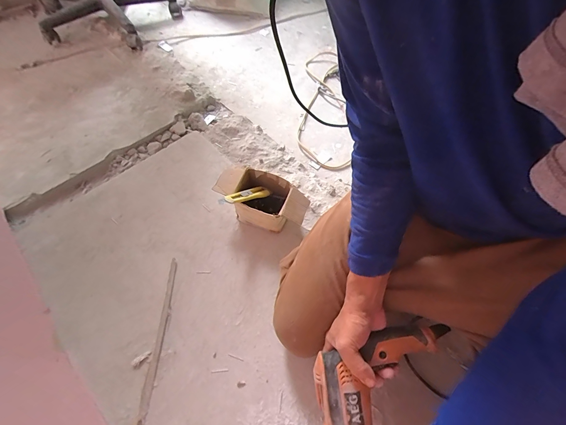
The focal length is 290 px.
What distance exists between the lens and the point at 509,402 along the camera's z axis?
29.5 cm

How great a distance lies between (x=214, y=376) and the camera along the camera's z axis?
0.57 metres

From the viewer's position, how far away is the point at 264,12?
130.3cm

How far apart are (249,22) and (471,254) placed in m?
1.33

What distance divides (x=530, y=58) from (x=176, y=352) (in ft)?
2.22

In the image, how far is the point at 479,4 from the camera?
0.599 feet

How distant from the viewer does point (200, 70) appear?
1.13m

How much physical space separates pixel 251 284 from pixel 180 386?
0.24 meters

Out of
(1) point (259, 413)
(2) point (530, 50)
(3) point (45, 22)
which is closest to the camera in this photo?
(2) point (530, 50)

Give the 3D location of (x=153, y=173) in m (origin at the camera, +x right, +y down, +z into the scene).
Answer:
(-0.380, -0.115, 0.845)

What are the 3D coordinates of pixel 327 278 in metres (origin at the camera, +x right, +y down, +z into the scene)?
(0.074, 0.109, 0.478)

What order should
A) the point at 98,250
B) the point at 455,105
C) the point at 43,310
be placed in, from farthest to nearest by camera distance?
the point at 98,250
the point at 43,310
the point at 455,105

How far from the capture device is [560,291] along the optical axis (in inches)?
10.74

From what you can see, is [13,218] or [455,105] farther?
[13,218]

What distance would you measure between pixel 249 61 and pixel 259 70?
0.08 meters

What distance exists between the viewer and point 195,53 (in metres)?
1.19

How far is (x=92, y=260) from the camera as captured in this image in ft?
2.25

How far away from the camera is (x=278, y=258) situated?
0.71m

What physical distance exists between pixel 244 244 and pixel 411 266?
400 mm

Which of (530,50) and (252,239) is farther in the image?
(252,239)

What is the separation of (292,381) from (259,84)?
0.99m

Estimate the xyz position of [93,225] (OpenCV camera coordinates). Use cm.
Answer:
(-48.9, 3.4, 74.4)

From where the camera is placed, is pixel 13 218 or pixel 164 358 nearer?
pixel 164 358
